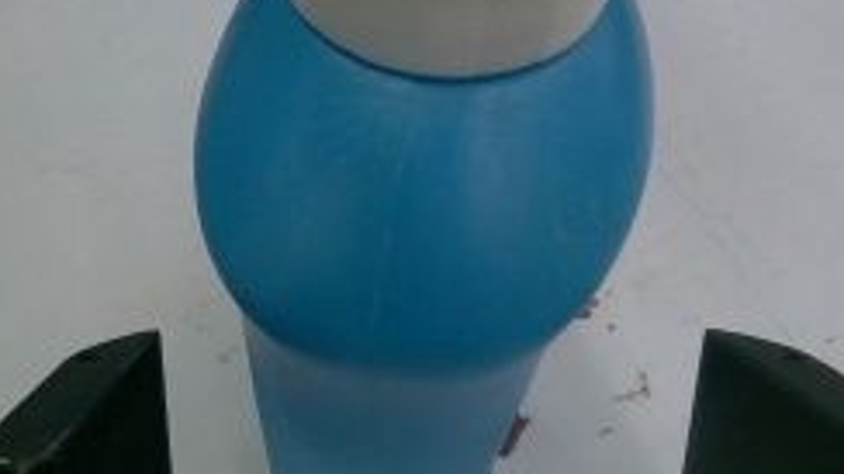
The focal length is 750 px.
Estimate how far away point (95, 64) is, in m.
0.309
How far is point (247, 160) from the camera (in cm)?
7.7
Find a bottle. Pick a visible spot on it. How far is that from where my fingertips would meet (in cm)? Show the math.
Where the fingertips would meet: pixel (418, 379), depth ≈ 11.2 cm
Bottle: pixel (423, 119), depth ≈ 6.8 cm
Ahead = object depth - fingertip depth = 6.8 - 11.2 = -4.4 cm
Right of the fingertips ≈ -0.3 cm
Down from the fingertips ≈ -2.6 cm
Straight-line distance = √(ahead² + right² + down²) = √((-4.4)² + (-0.3)² + (-2.6)²) = 5.1 cm
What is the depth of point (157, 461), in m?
0.096
